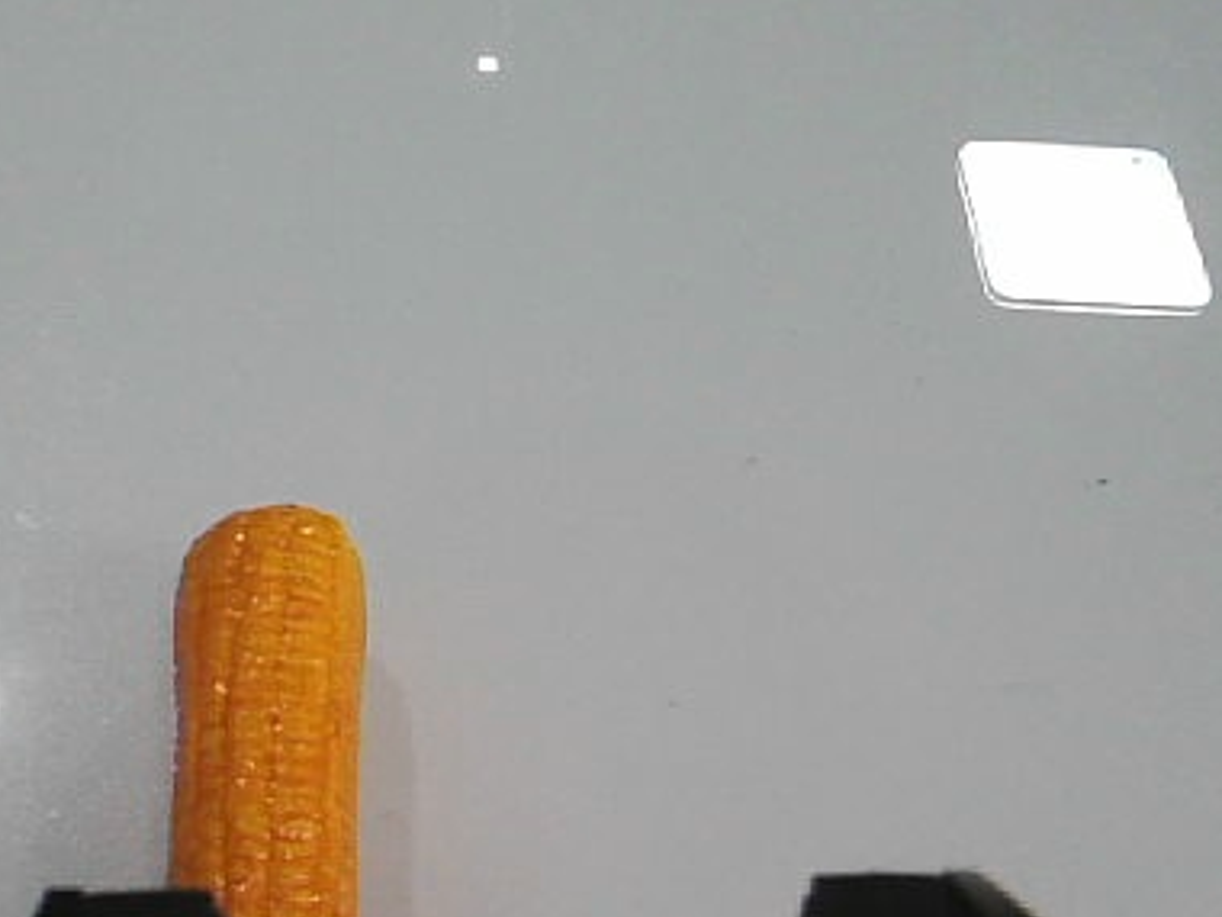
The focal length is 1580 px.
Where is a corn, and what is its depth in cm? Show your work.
Pixel: (271, 606)
Edges: (175, 806), (355, 808)
Size in pixels = √((355 − 175)² + (808 − 806)²) = 180 px
Physical size ≈ 3.8 cm
Depth = focal length × physical size ÷ size in pixels = 1580 × 3.8 ÷ 180 = 33.4 cm
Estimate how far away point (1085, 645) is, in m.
0.410
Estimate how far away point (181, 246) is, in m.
0.474
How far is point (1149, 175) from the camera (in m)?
0.522
